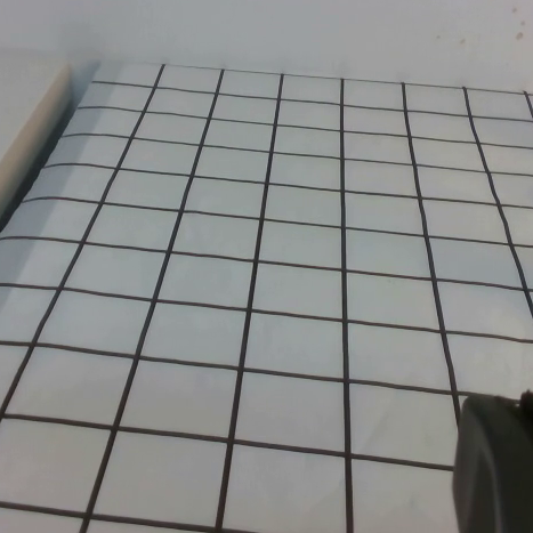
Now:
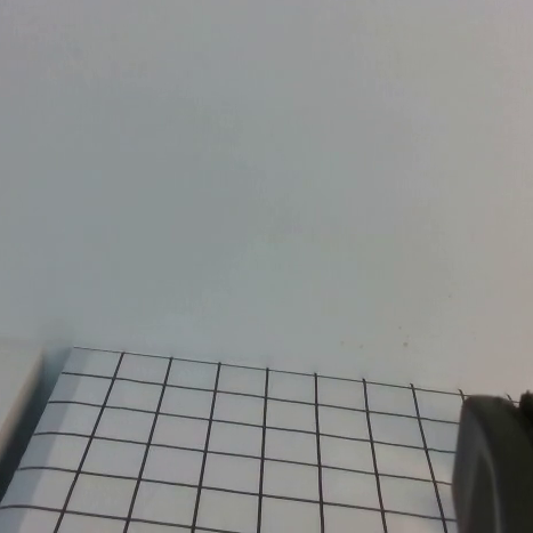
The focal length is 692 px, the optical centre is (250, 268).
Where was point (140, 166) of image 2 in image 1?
out of view
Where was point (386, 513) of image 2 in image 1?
[504, 211]
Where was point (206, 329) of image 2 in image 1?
[264, 26]
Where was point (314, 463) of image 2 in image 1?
[407, 166]
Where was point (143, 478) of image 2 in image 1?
[196, 179]
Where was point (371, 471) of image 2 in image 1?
[481, 173]
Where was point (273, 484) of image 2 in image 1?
[357, 185]
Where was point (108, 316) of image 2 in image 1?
[143, 13]
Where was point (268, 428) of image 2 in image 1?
[347, 135]
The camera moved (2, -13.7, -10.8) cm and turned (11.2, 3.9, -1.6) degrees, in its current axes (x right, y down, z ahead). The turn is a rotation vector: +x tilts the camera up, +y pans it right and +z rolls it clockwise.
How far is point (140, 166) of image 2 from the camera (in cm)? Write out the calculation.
Same point in image 1: out of view, so can't triangulate
Estimated depth ≈ 57.6 cm
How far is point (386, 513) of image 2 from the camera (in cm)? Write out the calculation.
Same point in image 1: (504, 211)
Lens distortion: small
Corrected for the turn = (504, 211) rotated by (-11.2, -3.9, 1.6) degrees = (452, 353)
Shift in y = 353 - 513 = -160 px
Pixels from centre = 353 - 268 = 85 px
Depth = (focal length × move down - pixels from centre × move ahead) / shift = (692 × (-13.7) - 85 × (-10.8)) / (-160) = (-9480.4 - (-918)) / (-160) = -8562.4 / (-160) = 53.5 cm
